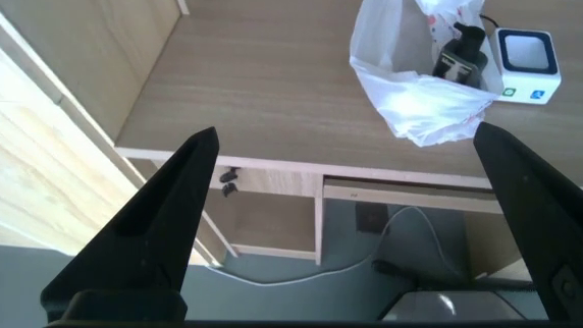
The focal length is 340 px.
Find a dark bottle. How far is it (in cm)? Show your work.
Position in the image: (462, 61)
Edges: (443, 47), (486, 60)
Size in pixels = sqrt((486 - 443)^2 + (60 - 47)^2) = 45 px
Real size ≈ 6.0 cm
Depth = focal length * real size / size in pixels = 340 * 6.0 / 45 = 45.3 cm
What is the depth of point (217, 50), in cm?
61.2
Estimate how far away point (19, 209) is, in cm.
73.7
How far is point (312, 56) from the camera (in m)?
0.607
